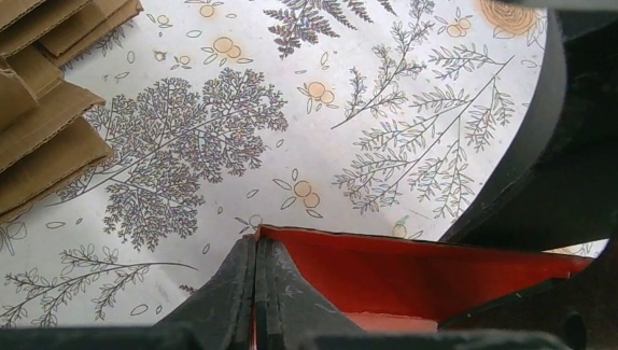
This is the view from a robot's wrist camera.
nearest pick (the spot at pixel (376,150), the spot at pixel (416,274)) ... the spot at pixel (416,274)
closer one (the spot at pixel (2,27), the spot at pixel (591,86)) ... the spot at pixel (591,86)
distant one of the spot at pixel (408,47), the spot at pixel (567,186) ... the spot at pixel (408,47)
